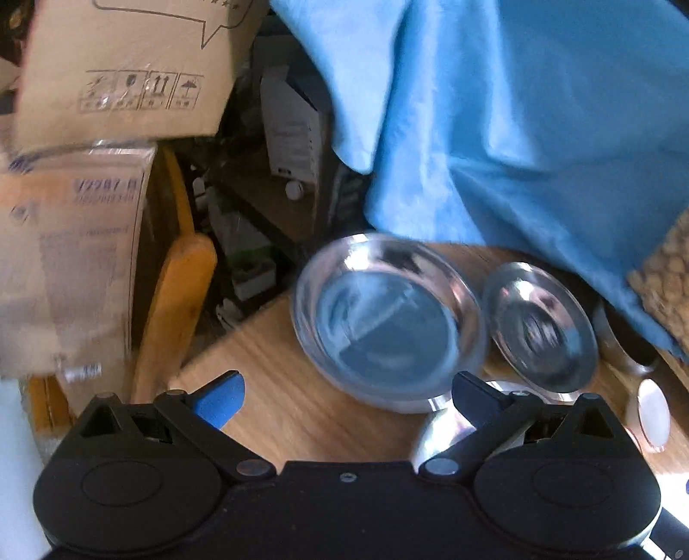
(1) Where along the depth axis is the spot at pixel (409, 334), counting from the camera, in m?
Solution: 0.270 m
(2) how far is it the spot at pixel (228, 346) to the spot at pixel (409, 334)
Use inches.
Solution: 6.0 in
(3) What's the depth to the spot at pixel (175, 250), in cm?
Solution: 25.2 cm
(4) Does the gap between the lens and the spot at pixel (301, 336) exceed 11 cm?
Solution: Yep
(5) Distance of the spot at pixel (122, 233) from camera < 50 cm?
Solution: Yep
